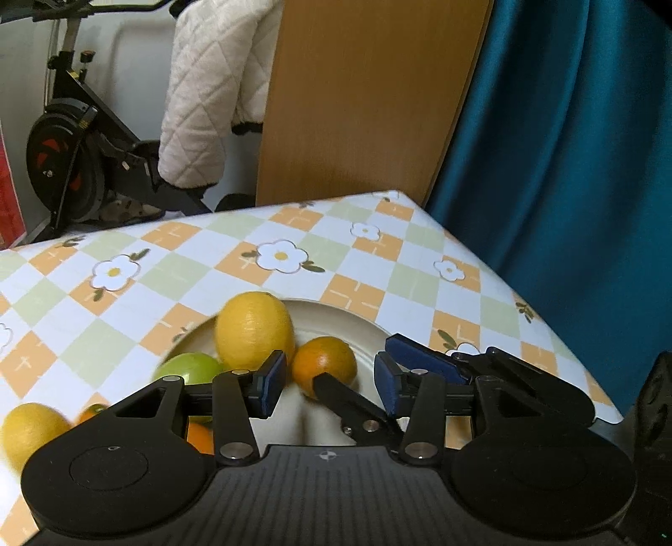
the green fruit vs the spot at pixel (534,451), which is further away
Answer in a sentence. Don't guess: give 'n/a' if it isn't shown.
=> Of the green fruit and the spot at pixel (534,451), the one with the larger depth is the green fruit.
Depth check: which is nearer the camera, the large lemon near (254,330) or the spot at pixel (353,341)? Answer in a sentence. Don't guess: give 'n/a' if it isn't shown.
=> Of the large lemon near (254,330) and the spot at pixel (353,341), the one in front from the camera's view is the large lemon near (254,330).
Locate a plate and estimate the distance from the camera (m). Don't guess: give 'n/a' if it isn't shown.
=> (336,321), 0.247 m
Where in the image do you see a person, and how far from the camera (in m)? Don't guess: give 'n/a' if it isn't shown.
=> n/a
